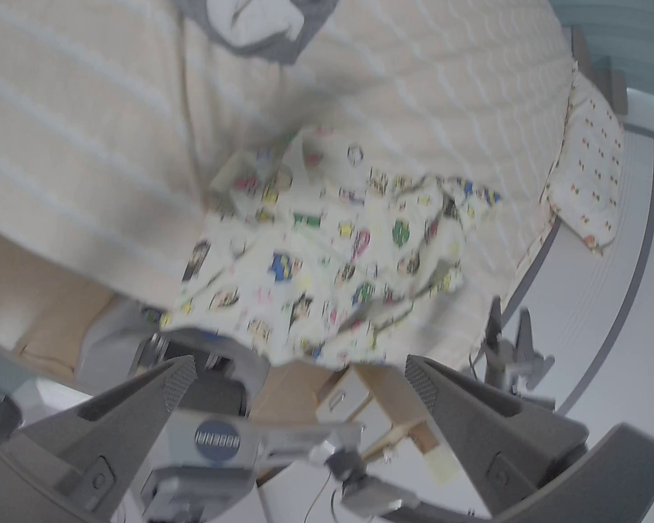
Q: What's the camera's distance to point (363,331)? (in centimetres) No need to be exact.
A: 40 centimetres
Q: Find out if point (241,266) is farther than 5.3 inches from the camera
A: yes
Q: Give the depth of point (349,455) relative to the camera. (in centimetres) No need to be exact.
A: 44 centimetres
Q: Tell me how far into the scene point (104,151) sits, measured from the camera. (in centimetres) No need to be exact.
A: 16 centimetres
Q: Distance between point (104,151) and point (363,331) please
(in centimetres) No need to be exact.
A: 45 centimetres
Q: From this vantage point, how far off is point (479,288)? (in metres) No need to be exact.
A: 0.61 metres
